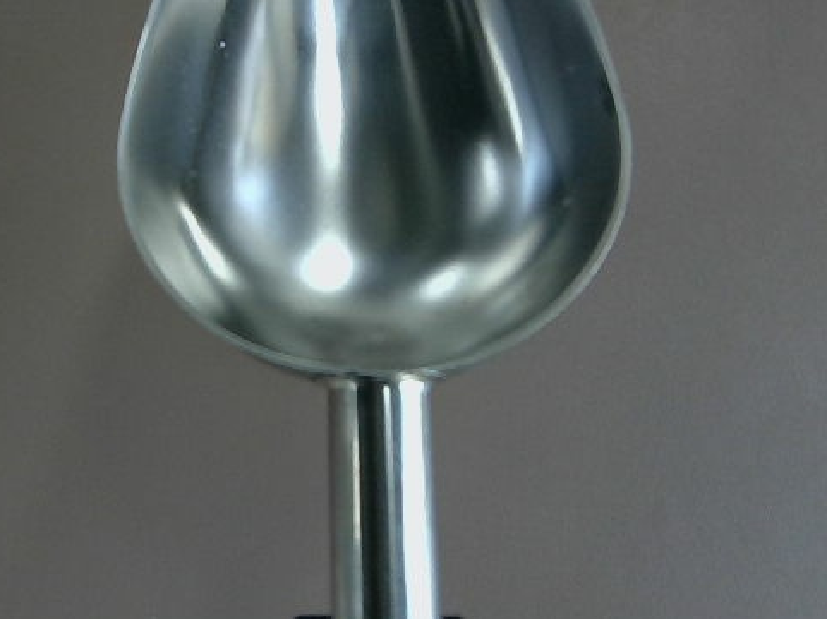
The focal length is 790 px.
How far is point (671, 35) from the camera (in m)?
0.293
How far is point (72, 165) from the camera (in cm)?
31.0
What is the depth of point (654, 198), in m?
0.284
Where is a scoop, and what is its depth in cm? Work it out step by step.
Position in the image: (374, 138)
Opposite edges: (132, 231), (613, 231)
Span in the image = 613 − 132 = 481 px
True span ≈ 10.7 cm
Depth = focal length × true span ÷ span in the image = 790 × 10.7 ÷ 481 = 17.6 cm
